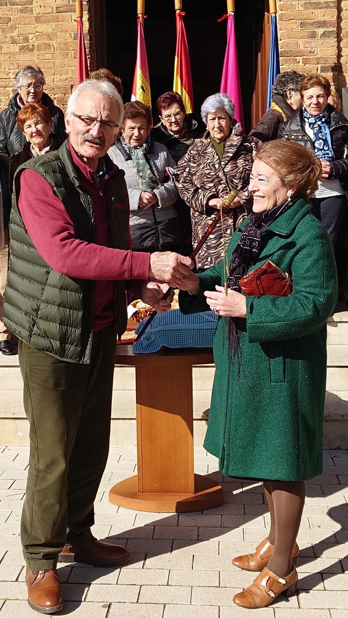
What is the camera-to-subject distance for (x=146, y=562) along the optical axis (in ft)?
13.1

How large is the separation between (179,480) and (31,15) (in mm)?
5256

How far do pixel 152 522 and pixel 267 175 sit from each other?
2.00 m

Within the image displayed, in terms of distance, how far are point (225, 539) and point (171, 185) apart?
2.76 metres

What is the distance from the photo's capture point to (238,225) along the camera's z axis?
19.0 ft

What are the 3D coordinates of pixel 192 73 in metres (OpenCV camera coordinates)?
(0.25, -3.15, 11.14)

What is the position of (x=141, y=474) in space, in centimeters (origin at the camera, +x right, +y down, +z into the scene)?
(-17, 89, 464)

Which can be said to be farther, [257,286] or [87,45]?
[87,45]

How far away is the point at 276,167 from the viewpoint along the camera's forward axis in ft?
10.9

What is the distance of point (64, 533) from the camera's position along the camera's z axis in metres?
3.69

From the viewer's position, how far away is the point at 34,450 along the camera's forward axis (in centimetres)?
365

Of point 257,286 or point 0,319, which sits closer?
point 257,286

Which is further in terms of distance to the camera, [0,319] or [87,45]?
[87,45]

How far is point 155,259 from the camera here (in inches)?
134

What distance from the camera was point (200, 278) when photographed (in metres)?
3.73

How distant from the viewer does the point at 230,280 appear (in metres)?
3.50

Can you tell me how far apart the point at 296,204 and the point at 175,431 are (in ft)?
5.57

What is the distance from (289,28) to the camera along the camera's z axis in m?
7.85

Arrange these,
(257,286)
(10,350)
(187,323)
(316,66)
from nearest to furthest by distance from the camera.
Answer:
(257,286)
(187,323)
(10,350)
(316,66)

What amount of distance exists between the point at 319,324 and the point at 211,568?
1.32 metres

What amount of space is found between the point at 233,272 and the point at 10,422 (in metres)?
2.61

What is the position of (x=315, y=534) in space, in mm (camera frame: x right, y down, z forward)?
(692, 1097, 4257)

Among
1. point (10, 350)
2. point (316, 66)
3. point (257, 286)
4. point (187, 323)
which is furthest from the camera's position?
point (316, 66)
